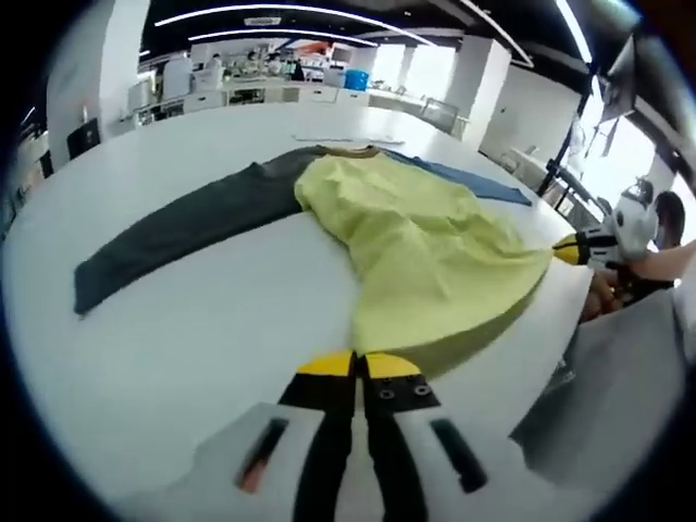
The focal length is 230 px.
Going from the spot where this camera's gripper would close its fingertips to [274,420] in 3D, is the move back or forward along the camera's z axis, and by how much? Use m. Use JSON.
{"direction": "back", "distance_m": 0.071}

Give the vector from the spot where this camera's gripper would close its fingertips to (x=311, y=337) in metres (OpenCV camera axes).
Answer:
(-0.031, 0.010, 0.034)

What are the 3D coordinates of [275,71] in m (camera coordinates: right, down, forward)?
(-1.993, -4.498, 4.011)

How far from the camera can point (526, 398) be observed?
0.135m

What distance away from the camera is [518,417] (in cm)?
12.2

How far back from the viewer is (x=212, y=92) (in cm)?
142.3

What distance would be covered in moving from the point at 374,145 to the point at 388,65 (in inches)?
268.37

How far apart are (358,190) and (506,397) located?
285mm

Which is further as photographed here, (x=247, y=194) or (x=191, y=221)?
(x=247, y=194)

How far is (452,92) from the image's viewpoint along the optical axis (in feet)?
11.298

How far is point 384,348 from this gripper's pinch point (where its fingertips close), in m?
0.020

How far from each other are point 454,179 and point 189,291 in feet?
1.622

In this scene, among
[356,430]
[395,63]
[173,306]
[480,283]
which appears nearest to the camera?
[356,430]

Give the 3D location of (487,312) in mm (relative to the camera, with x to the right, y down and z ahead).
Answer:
(121, 54, 183)

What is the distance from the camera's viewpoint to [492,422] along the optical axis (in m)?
0.122

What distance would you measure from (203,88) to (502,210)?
2478mm

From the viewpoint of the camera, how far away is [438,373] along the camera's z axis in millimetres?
149

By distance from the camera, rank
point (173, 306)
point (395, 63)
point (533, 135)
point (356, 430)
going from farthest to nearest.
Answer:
point (395, 63), point (533, 135), point (173, 306), point (356, 430)

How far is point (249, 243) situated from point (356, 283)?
114 mm

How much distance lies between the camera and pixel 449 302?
17.9 cm

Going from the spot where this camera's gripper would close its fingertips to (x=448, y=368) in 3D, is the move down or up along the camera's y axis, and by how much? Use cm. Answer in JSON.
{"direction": "down", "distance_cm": 3.8}

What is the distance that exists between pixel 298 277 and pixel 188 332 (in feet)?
0.353

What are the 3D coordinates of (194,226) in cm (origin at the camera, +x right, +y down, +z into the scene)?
(-18.4, -3.2, 21.1)

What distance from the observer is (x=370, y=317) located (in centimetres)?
14.7

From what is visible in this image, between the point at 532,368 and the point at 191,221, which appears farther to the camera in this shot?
the point at 191,221

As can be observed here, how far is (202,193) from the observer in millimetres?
257

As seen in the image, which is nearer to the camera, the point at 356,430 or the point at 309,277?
the point at 356,430
